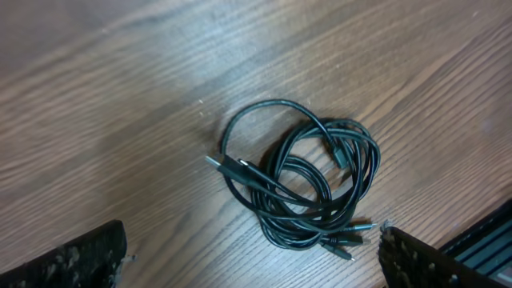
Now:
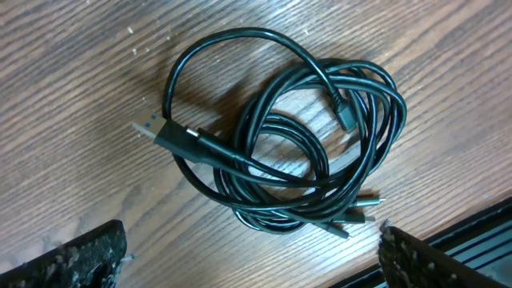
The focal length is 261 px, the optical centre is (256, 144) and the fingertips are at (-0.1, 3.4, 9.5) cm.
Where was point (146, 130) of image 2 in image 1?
[214, 160]
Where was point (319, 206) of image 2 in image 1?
[328, 221]
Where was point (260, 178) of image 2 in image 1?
[285, 198]
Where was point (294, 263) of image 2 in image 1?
out of view
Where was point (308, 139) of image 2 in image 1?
[315, 174]
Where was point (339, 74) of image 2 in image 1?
[332, 127]
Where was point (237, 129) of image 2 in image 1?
[268, 164]
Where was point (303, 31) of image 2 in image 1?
[307, 102]
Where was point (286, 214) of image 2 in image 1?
[304, 226]
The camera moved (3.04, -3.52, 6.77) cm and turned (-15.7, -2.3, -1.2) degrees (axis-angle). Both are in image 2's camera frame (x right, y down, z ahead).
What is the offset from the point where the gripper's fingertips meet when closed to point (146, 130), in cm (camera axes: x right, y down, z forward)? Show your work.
Same point in image 1: (214, 160)
Lens distortion: small
Without the rotation = (214, 160) rotated by (15.7, 2.3, 1.2) degrees = (224, 87)
Disparity in x = 224 - 146 = 78 px
Pixels from centre = 224 - 256 = -32 px
Depth = (focal length · move right - pixels from centre · move ahead) / disparity = (261 · 3.04 - (-32) · 6.77) / 78 = (793.44 - (-216.64)) / 78 = 1010.08 / 78 = 12.9 cm
Right of the camera = (x - centre x) · depth / focal length = (146 - 256) · 12.9 / 261 = -5.4 cm
Down from the camera = (y - centre y) · depth / focal length = (130 - 144) · 12.9 / 261 = -0.7 cm
From the fingertips = (right, down, depth) - fingertips = (-5.4, -0.7, 12.9) - (-0.1, 3.4, 9.5) = (-5.3, -4.1, 3.4) cm
Would closing now pinch that exact spot? no
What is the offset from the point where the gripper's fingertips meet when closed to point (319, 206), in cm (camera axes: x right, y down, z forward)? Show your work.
Same point in image 1: (328, 221)
Lens distortion: small
Without the rotation = (328, 221) rotated by (15.7, 2.3, 1.2) degrees = (335, 149)
Disparity in y = 149 - 206 = -57 px
Pixels from centre = 149 - 144 = 5 px
Depth = (focal length · move down - pixels from centre · move ahead) / disparity = (261 · (-3.52) - 5 · 6.77) / (-57) = (-918.72 - 33.85) / (-57) = -952.57 / (-57) = 16.7 cm
Right of the camera = (x - centre x) · depth / focal length = (319 - 256) · 16.7 / 261 = 4.0 cm
Down from the camera = (y - centre y) · depth / focal length = (206 - 144) · 16.7 / 261 = 4.0 cm
From the fingertips = (right, down, depth) - fingertips = (4.0, 4.0, 16.7) - (-0.1, 3.4, 9.5) = (4.1, 0.6, 7.2) cm
Would closing now pinch that exact spot? no
